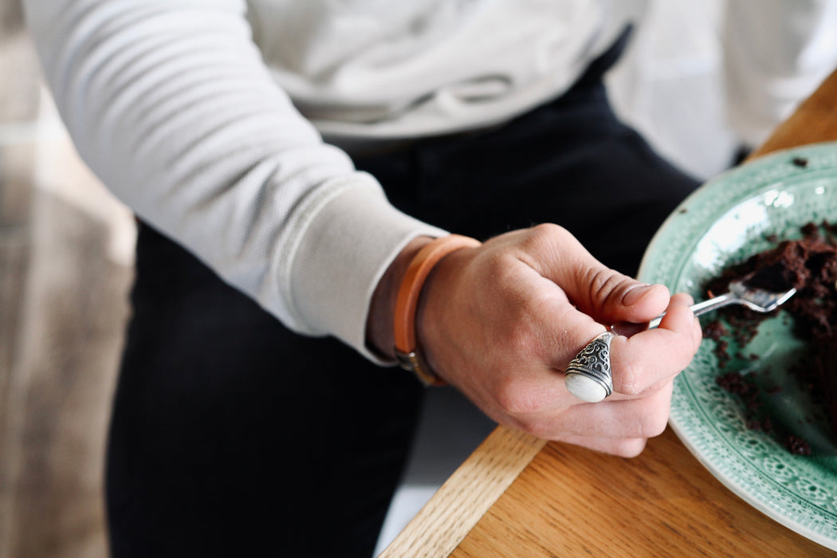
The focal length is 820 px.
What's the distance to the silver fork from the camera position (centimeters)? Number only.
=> 42.6
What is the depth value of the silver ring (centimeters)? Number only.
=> 34.4
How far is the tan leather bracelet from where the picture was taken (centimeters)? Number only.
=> 44.0
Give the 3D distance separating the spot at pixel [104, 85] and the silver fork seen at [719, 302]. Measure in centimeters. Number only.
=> 36.2
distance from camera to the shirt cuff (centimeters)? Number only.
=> 44.1
